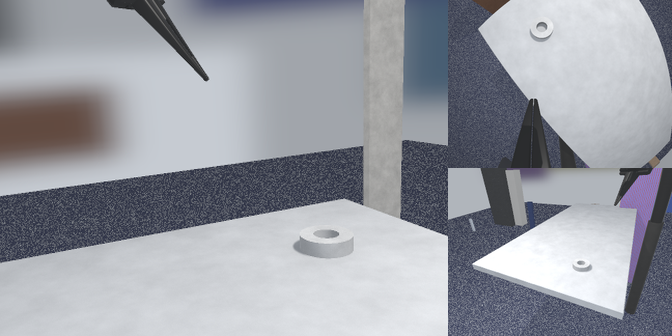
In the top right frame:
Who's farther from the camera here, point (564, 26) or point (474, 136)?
point (474, 136)
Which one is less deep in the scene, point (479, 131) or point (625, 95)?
point (625, 95)
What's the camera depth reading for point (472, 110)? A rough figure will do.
1194 mm
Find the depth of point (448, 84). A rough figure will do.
1072 mm
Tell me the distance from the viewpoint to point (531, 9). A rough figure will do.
292 mm
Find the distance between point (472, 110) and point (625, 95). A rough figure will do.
1680 mm
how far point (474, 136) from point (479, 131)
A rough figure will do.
206 mm
